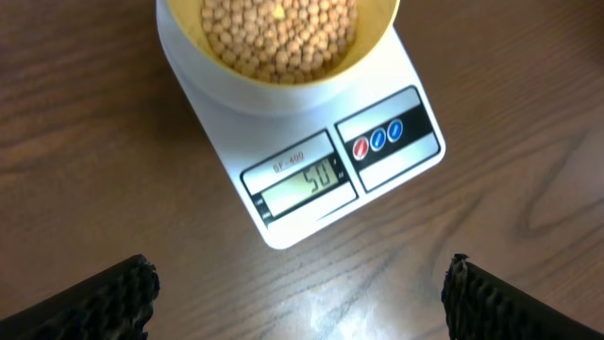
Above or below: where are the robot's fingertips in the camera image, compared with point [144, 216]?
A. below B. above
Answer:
A. below
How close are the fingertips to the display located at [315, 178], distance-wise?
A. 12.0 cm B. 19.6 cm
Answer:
A. 12.0 cm
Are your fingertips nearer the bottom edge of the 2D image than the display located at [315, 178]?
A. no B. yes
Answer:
B. yes
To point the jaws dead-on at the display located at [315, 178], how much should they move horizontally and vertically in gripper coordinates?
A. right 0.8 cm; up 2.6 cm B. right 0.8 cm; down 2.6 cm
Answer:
B. right 0.8 cm; down 2.6 cm
